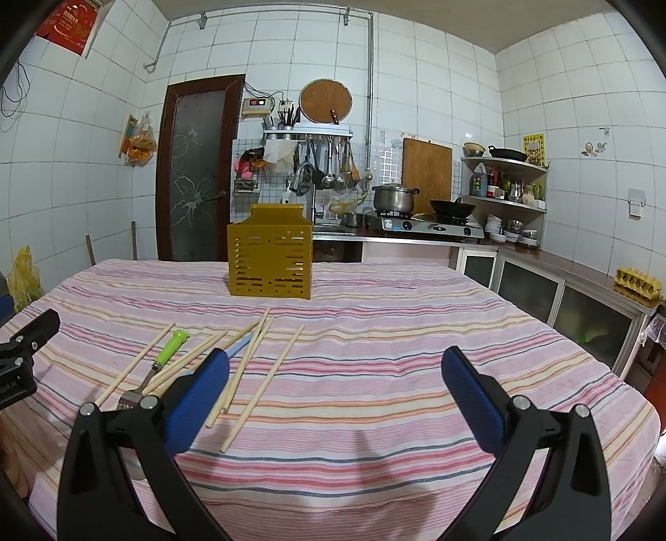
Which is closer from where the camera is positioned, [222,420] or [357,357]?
[222,420]

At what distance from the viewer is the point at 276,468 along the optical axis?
0.14m

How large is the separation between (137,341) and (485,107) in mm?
2689

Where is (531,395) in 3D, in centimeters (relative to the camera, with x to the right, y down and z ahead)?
(21.1, 13.1, 18.9)

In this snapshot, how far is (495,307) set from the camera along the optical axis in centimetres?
40.1

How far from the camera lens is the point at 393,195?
1.39 m

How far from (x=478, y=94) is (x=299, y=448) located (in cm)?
264.1

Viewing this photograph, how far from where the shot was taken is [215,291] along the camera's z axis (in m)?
0.46

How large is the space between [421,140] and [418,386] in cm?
194.6

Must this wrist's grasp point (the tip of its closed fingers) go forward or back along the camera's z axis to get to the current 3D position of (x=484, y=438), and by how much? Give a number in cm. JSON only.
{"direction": "back", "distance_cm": 6.9}

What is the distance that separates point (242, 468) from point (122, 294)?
445 millimetres

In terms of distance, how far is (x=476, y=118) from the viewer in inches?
66.59

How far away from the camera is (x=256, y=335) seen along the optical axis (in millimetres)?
318

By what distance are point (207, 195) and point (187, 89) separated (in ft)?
3.04

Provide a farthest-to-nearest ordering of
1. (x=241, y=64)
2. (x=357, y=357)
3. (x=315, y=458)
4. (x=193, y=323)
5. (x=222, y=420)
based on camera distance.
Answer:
(x=241, y=64) > (x=193, y=323) > (x=357, y=357) > (x=222, y=420) > (x=315, y=458)

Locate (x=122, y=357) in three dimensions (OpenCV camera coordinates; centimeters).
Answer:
(-26.1, 10.4, 22.2)

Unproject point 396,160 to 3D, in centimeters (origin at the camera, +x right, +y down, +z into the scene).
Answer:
(46.1, -83.0, 172.2)

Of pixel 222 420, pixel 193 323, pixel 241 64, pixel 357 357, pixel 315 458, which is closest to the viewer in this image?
pixel 315 458

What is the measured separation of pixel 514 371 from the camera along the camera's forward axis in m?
0.23

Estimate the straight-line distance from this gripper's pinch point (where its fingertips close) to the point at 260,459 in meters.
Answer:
0.11

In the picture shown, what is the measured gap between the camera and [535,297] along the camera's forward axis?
109.4 centimetres

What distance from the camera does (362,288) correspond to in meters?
0.51

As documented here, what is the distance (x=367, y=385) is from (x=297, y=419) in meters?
0.08

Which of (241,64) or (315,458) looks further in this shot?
(241,64)

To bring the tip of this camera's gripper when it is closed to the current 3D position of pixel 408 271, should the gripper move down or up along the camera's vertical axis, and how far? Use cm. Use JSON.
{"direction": "up", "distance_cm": 4.1}

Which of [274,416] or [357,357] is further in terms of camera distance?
[357,357]

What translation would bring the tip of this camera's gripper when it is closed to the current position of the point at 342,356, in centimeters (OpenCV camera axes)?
(0.9, 6.0, 15.9)
